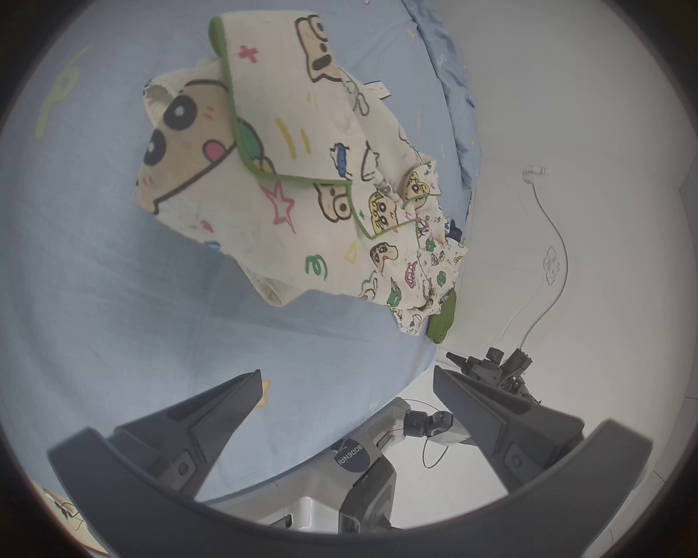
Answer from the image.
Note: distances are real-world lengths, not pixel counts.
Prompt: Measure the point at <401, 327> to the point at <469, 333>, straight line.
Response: 818 millimetres

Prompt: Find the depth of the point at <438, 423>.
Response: 428 millimetres

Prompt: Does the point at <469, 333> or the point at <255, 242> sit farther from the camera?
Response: The point at <469, 333>

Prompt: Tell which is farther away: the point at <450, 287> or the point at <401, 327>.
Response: The point at <450, 287>

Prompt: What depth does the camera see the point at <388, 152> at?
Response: 150 millimetres

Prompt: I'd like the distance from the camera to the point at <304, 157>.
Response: 76 millimetres

